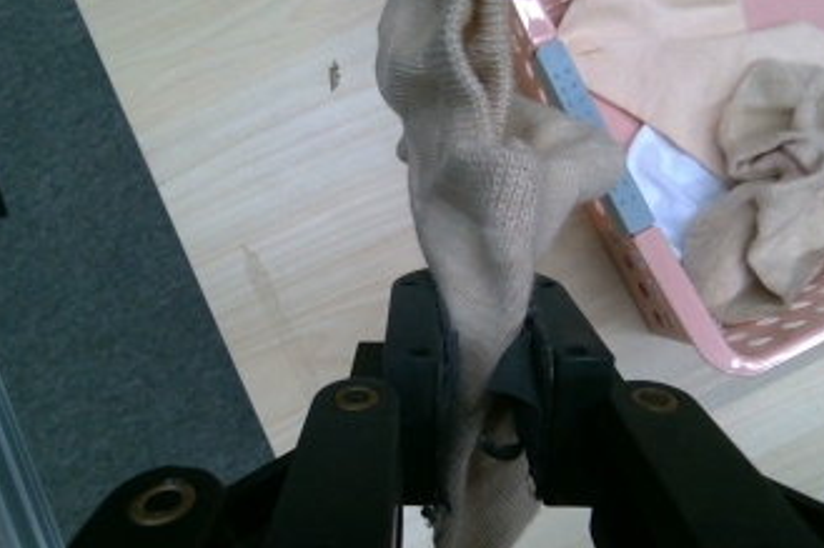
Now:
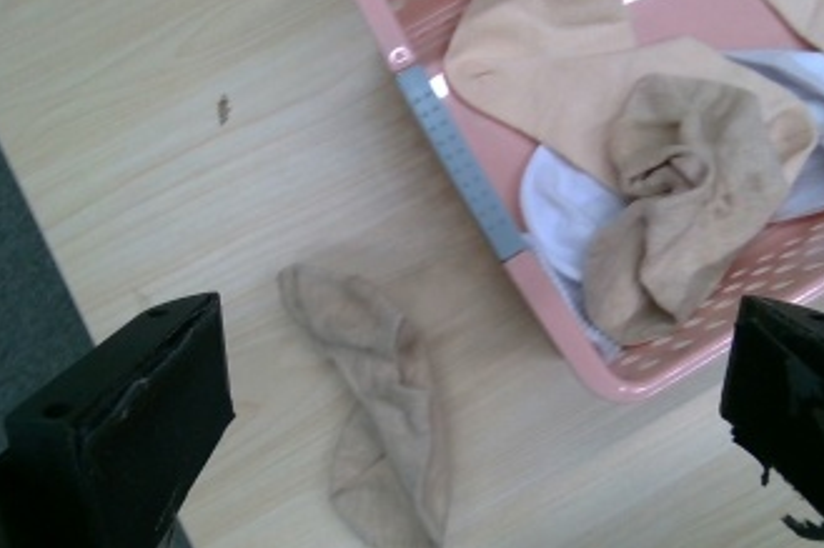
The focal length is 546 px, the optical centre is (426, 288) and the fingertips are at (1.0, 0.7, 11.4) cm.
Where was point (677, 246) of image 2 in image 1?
[786, 230]
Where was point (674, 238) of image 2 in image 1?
[785, 223]
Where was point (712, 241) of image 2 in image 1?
[818, 227]
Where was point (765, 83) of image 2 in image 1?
out of view
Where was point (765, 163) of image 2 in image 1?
out of view
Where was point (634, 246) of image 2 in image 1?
[744, 228]
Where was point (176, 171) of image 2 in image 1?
[287, 133]
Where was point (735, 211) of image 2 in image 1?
out of view
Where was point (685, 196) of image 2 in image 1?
[801, 181]
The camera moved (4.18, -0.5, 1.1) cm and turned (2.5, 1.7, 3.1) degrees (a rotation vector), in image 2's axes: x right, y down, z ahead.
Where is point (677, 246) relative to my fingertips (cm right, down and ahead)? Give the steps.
Match in image 1: (786, 230)
Lens distortion: small
Corrected for the turn = (786, 230) rotated by (-2.5, -1.7, -3.1) degrees = (759, 236)
Disparity in x = 759 - 677 = 82 px
Pixels from centre = 759 - 426 = 333 px
Depth = (focal length * move right - pixels from centre * move ahead) / disparity = (546 * 4.18 - 333 * 1.1) / 82 = (2282.28 - 366.3) / 82 = 1915.98 / 82 = 23.4 cm
Right of the camera = (x - centre x) * depth / focal length = (677 - 426) * 23.4 / 546 = 10.8 cm
Down from the camera = (y - centre y) * depth / focal length = (246 - 288) * 23.4 / 546 = -1.8 cm
From the fingertips = (right, down, depth) - fingertips = (10.8, -1.8, 23.4) - (1.0, 0.7, 11.4) = (9.8, -2.5, 12.0) cm
Between the fingers? no
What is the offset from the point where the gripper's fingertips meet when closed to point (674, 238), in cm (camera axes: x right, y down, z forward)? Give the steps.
Match in image 1: (785, 223)
Lens distortion: small
Corrected for the turn = (785, 223) rotated by (-2.5, -1.7, -3.1) degrees = (757, 230)
Disparity in x = 757 - 674 = 83 px
Pixels from centre = 757 - 426 = 331 px
Depth = (focal length * move right - pixels from centre * move ahead) / disparity = (546 * 4.18 - 331 * 1.1) / 83 = (2282.28 - 364.1) / 83 = 1918.18 / 83 = 23.1 cm
Right of the camera = (x - centre x) * depth / focal length = (674 - 426) * 23.1 / 546 = 10.5 cm
Down from the camera = (y - centre y) * depth / focal length = (238 - 288) * 23.1 / 546 = -2.1 cm
From the fingertips = (right, down, depth) - fingertips = (10.5, -2.1, 23.1) - (1.0, 0.7, 11.4) = (9.5, -2.8, 11.7) cm
Between the fingers? no
